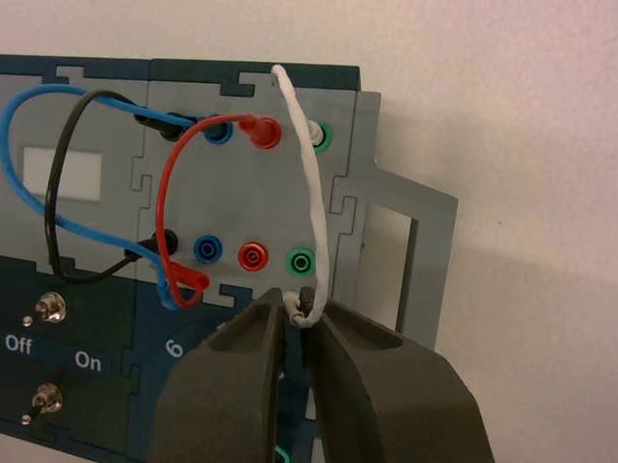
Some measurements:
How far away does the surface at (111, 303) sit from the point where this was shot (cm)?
20.4

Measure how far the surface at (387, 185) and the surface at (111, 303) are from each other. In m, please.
0.149

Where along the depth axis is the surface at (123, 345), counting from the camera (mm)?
205

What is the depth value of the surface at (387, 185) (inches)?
7.1

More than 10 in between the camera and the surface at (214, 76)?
no

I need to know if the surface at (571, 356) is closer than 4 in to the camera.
no

